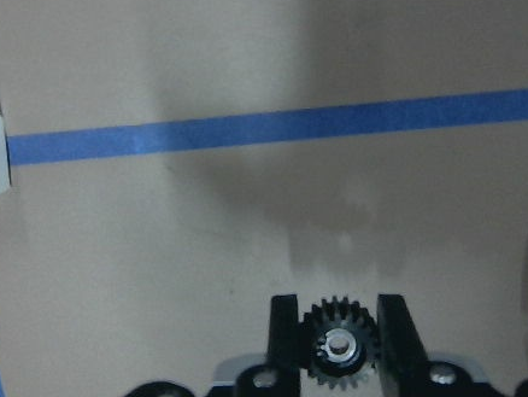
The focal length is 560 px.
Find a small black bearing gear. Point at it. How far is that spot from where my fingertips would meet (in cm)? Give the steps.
Where the fingertips would meet: at (337, 329), depth ~ 16.0 cm
Small black bearing gear: at (340, 328), depth ~ 15.7 cm
Ahead = object depth - fingertip depth = 15.7 - 16.0 = -0.3 cm
Right of the fingertips ~ 0.1 cm
Down from the fingertips ~ -0.2 cm
Distance = sqrt(ahead**2 + right**2 + down**2) = sqrt((-0.3)**2 + 0.1**2 + (-0.2)**2) = 0.4 cm
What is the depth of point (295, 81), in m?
0.174
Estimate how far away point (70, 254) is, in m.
0.191
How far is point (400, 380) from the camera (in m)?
0.121
